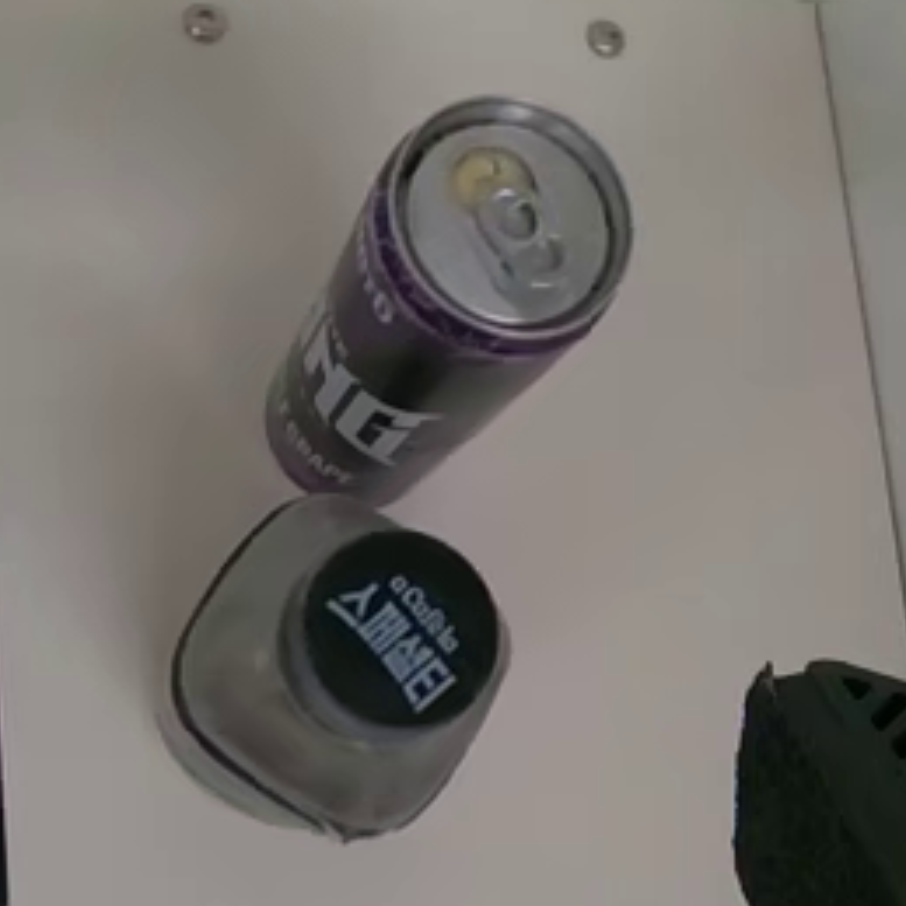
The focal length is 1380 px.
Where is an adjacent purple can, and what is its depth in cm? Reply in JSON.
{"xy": [487, 250], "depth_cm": 28.8}
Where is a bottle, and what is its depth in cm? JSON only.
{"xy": [341, 655], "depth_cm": 25.3}
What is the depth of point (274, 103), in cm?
44.3
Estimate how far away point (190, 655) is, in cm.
29.3
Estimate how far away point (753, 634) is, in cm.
45.4
